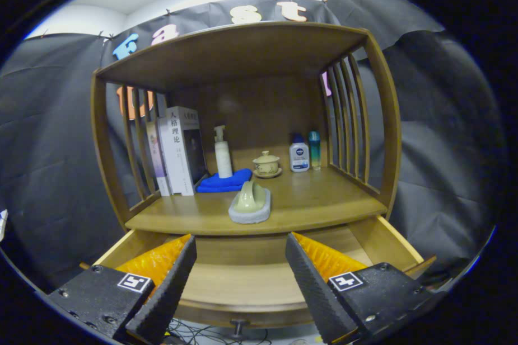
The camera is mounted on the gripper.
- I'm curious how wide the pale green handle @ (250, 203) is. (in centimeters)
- 7.0 centimeters.
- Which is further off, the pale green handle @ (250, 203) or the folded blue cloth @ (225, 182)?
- The folded blue cloth.
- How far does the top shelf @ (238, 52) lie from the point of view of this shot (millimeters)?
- 323 millimeters.
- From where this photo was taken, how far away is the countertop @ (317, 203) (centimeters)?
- 33.2 centimeters.
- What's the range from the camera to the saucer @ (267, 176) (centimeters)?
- 53.2 centimeters.
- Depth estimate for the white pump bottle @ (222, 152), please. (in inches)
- 22.0 inches.
